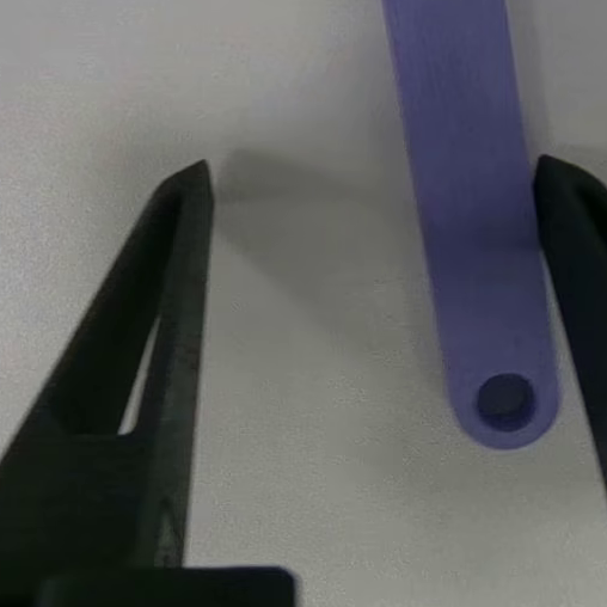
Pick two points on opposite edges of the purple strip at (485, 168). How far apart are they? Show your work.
True span ≈ 1.7 cm
Opposite edges: (413, 180), (528, 162)
Apparent span = √((528 − 413)² + (180 − 162)²) = 116 px
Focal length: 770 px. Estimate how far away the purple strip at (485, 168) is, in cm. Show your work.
Distance from the camera = focal length × true span / apparent span = 770 × 1.7 / 116 = 11.3 cm
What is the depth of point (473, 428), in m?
0.121
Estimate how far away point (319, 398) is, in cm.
13.4
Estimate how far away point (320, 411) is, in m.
0.134
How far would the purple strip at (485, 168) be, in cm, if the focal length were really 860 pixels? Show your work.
Distance from the camera = focal length × true span / apparent span = 860 × 1.7 / 116 = 12.6 cm
